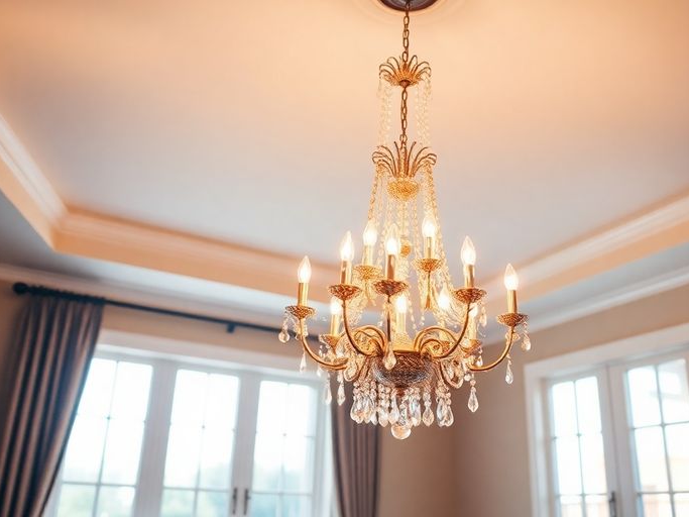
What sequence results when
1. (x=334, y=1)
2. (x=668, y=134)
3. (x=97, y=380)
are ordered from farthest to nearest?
(x=97, y=380) > (x=668, y=134) > (x=334, y=1)

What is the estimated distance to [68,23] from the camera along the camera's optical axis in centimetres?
257

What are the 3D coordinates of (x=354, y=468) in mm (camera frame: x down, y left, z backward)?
(1499, -75, -5016)

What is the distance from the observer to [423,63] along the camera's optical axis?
240 cm

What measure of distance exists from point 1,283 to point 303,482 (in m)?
2.42

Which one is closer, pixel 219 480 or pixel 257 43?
pixel 257 43

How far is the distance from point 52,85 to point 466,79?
5.50 feet

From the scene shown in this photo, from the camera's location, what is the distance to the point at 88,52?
107 inches

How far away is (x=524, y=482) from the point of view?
4765 mm

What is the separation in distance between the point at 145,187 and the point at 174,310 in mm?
1313

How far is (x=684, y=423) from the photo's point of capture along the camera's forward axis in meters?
3.92

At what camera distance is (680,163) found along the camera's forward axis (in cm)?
323

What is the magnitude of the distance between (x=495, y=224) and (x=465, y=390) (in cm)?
211

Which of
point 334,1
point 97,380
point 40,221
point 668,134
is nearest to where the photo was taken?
point 334,1

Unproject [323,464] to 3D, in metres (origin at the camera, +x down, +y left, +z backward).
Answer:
(1.52, 0.15, -5.17)

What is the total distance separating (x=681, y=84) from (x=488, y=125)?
0.79 m

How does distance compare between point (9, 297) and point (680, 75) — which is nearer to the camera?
point (680, 75)

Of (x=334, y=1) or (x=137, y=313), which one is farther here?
(x=137, y=313)

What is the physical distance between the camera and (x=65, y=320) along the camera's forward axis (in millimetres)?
4394

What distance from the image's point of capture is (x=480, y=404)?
17.6 ft

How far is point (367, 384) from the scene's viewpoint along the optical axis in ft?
7.78

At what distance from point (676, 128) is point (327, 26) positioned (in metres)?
1.60

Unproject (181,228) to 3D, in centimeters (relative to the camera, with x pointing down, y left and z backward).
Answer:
(-18, 97, -422)
